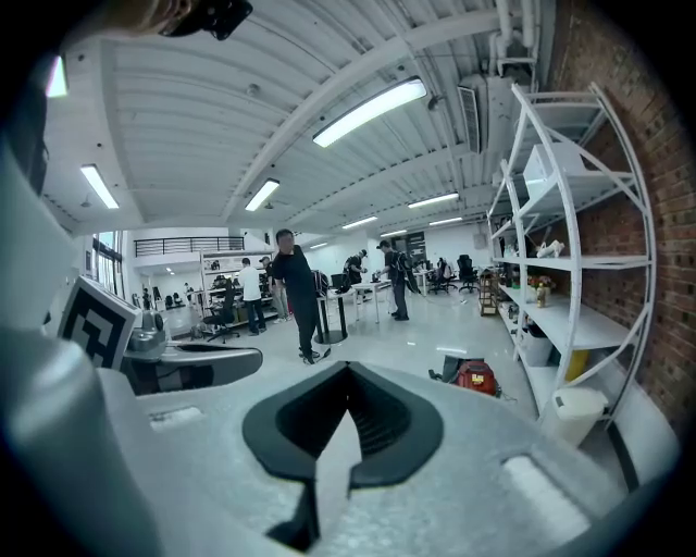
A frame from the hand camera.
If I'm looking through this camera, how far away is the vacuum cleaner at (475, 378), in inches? The camera is 26.6 inches from the vacuum cleaner at (475, 378).
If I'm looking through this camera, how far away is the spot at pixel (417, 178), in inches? The camera is 119.9 inches from the spot at pixel (417, 178).
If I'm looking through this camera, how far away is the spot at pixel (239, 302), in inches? The camera is 125.6 inches from the spot at pixel (239, 302).
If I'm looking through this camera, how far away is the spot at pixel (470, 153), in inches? The camera is 70.5 inches from the spot at pixel (470, 153).
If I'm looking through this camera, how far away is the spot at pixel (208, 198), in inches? The camera is 95.7 inches from the spot at pixel (208, 198).
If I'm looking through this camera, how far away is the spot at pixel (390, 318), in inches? The camera is 126.2 inches from the spot at pixel (390, 318).
